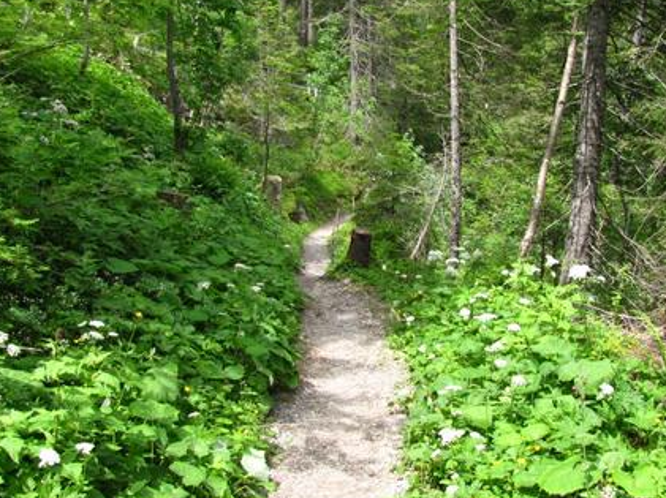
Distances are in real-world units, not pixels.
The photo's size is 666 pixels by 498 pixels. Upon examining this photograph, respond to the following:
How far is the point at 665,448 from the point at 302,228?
52.7ft

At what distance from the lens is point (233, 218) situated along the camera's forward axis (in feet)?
38.1

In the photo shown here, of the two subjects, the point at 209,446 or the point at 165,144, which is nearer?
the point at 209,446

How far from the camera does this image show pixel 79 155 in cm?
751

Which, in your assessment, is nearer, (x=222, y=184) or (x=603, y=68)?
(x=603, y=68)

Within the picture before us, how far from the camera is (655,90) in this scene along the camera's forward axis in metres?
13.1

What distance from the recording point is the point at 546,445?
4.70 meters

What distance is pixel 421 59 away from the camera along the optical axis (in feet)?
50.0

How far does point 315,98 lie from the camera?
25.3 m

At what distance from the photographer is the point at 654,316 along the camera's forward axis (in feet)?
24.8

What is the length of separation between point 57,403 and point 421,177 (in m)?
11.4

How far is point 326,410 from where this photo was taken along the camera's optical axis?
726 cm

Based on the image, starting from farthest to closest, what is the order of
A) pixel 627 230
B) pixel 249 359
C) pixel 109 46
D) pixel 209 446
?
1. pixel 627 230
2. pixel 109 46
3. pixel 249 359
4. pixel 209 446

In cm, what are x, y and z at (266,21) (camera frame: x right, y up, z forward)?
(-169, 587, 1637)

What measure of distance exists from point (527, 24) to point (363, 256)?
575cm

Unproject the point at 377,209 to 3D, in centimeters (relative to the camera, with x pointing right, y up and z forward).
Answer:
(112, 99, 1567)

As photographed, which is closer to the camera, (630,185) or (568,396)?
(568,396)

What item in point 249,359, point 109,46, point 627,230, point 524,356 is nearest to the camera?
point 524,356

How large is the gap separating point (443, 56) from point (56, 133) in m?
8.37

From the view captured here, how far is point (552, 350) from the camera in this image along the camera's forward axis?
5777 mm

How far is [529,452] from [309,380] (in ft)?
12.4

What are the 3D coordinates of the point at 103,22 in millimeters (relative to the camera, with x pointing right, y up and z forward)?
(-2932, 2901, 8264)

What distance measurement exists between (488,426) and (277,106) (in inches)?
499
